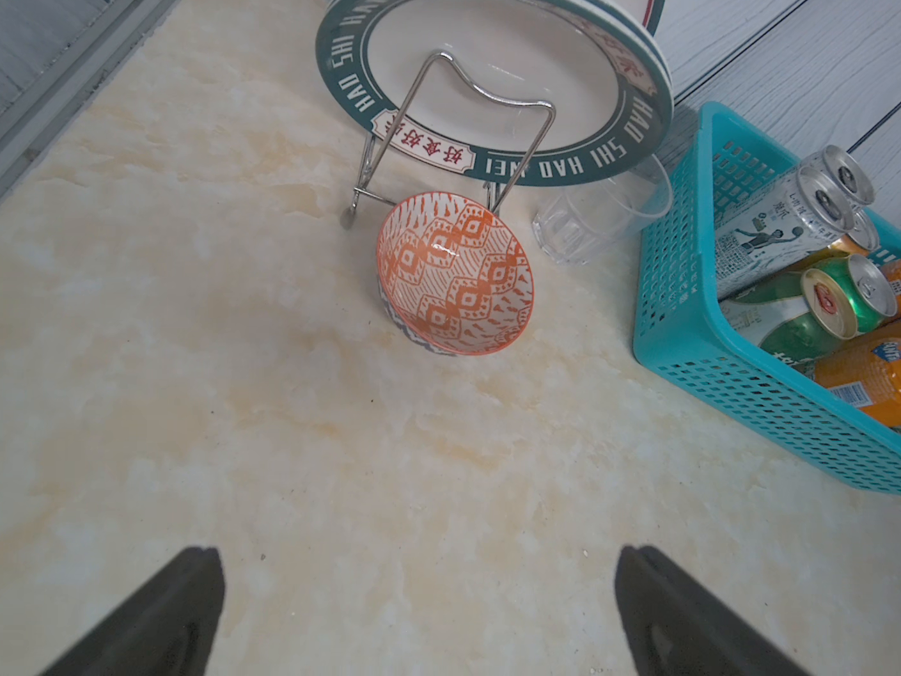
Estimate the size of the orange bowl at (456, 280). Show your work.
True size ≈ 10.9 cm
Edges: (449, 192), (461, 354)
Size in pixels = √((461 - 449)² + (354 - 192)²) = 162 px
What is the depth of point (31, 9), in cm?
31.1
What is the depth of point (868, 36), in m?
0.381
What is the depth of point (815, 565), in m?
0.368
